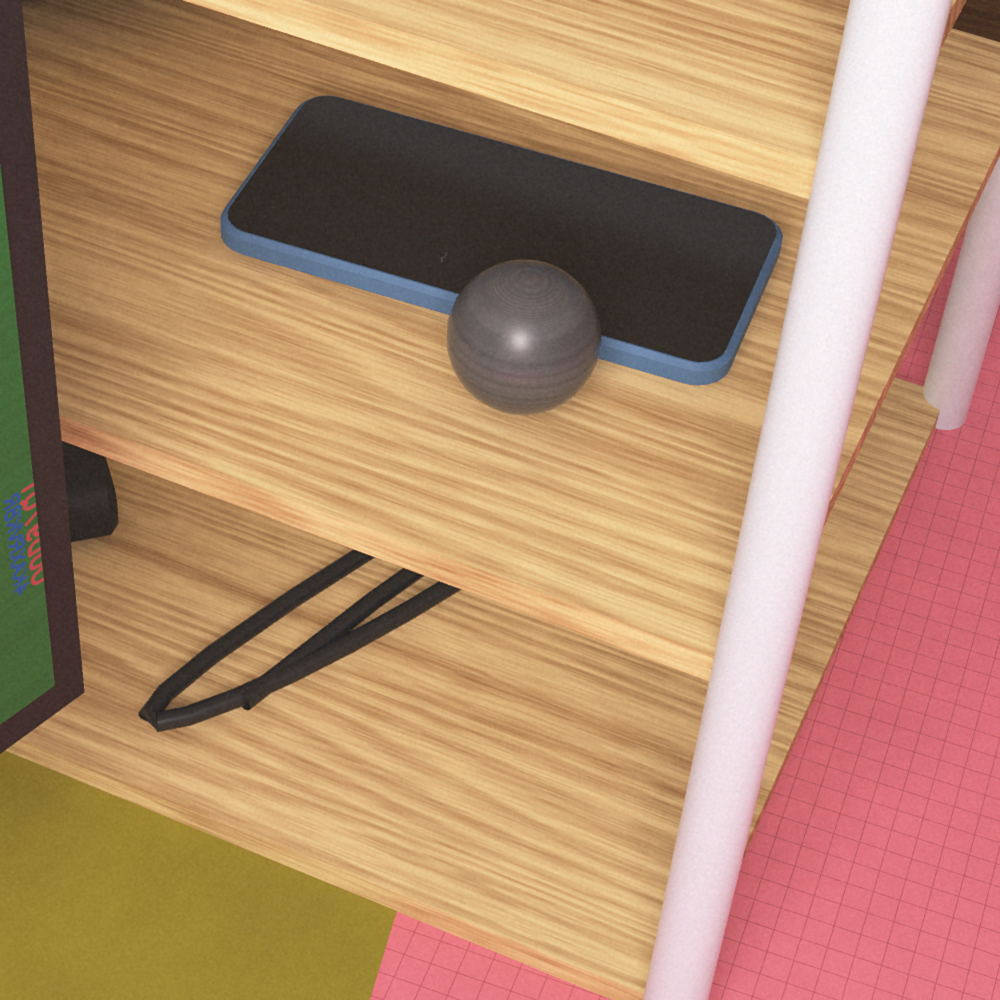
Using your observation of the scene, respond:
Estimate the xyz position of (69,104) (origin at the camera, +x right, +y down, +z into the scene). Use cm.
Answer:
(-12.6, -11.6, 69.0)

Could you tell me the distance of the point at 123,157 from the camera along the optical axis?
67.5 centimetres

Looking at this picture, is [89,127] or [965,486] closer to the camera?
[89,127]

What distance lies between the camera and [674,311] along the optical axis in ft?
2.07

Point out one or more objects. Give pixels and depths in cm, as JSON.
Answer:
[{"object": "ball", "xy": [523, 337], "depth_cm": 58.3}]

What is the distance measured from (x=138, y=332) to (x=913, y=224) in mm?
225

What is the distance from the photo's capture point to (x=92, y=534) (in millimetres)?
763

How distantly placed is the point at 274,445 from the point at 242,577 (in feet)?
0.56

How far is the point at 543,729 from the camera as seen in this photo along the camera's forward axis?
728mm

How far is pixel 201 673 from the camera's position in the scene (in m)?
0.73

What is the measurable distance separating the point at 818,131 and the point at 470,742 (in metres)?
0.31

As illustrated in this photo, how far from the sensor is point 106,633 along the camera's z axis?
29.26 inches

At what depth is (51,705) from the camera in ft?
1.86

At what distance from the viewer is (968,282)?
80.1 centimetres

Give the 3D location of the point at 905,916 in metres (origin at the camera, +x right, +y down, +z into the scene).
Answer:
(0.121, 0.124, 0.700)

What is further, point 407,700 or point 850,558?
point 850,558

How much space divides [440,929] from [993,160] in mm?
281

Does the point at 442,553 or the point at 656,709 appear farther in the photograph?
the point at 656,709
